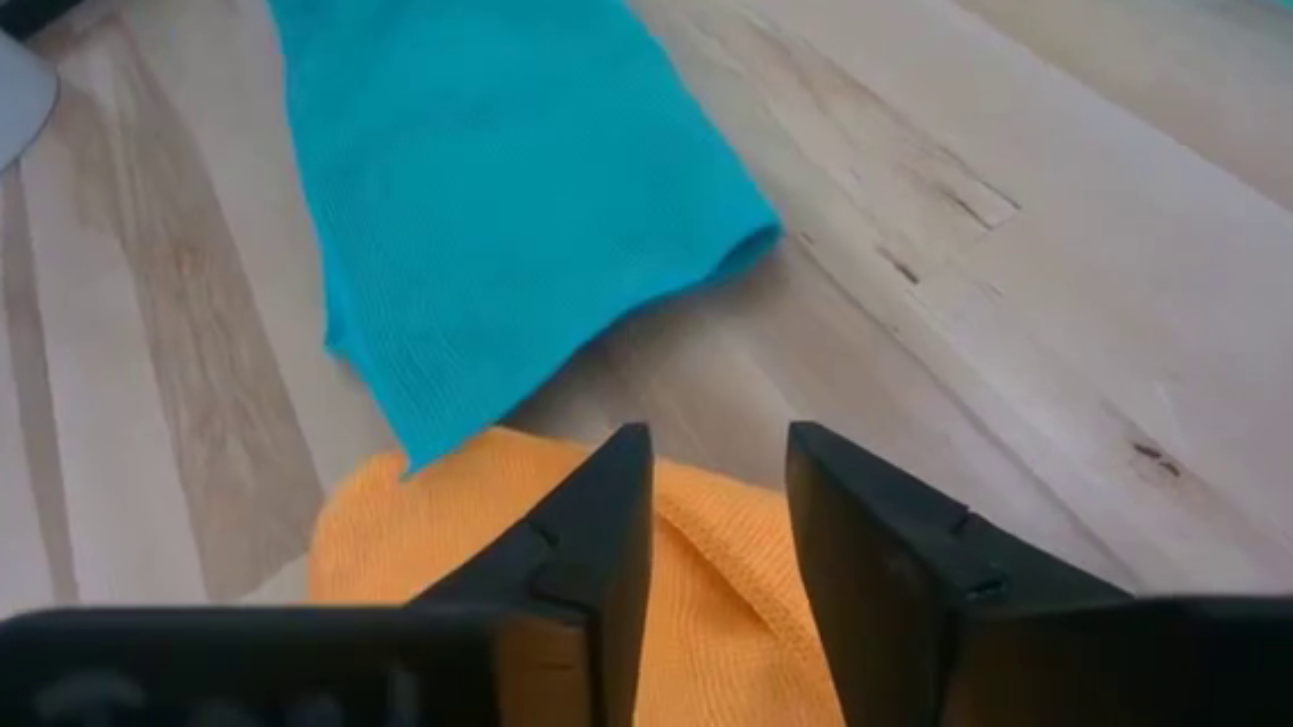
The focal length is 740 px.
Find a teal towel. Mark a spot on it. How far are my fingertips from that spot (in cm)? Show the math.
Where the fingertips would meet: at (722, 447), depth ≈ 10.9 cm
Teal towel: at (532, 191), depth ≈ 25.3 cm
Ahead = object depth − fingertip depth = 25.3 − 10.9 = 14.4 cm
Right of the fingertips ≈ -5.1 cm
Down from the fingertips ≈ -6.3 cm
Straight-line distance = √(ahead² + right² + down²) = √(14.4² + (-5.1)² + (-6.3)²) = 16.5 cm
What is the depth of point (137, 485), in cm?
25.5
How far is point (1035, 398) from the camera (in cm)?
18.6
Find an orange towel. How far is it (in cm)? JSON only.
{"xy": [732, 666], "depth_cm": 16.6}
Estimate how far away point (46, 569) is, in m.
0.250
